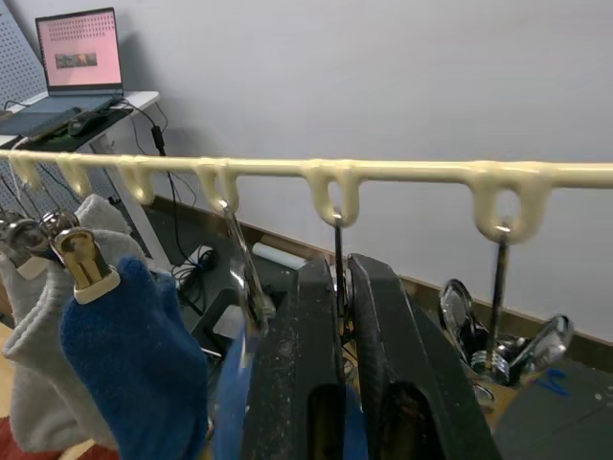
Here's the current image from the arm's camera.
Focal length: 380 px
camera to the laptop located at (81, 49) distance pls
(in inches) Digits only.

43.8

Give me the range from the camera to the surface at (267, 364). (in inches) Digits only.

2.5

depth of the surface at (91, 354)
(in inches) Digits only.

7.2

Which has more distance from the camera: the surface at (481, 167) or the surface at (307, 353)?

surface at (481, 167)

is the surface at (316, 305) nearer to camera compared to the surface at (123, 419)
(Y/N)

Y

